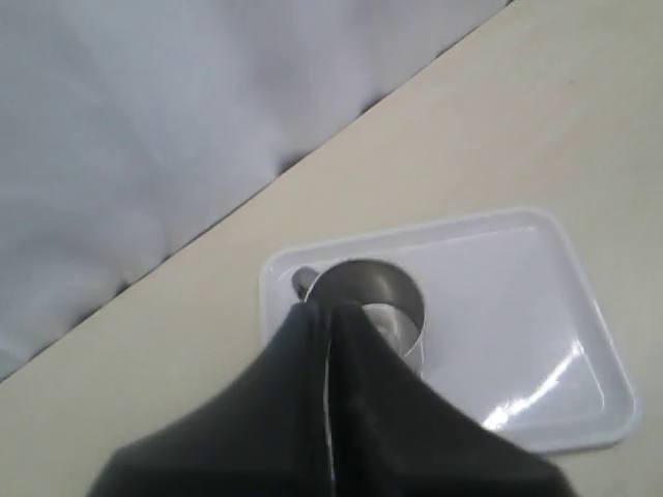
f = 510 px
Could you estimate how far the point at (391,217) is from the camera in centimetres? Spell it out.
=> Forty-seven centimetres
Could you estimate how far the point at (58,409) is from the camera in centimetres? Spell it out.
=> Forty-three centimetres
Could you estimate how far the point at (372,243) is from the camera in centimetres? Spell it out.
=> Forty-five centimetres
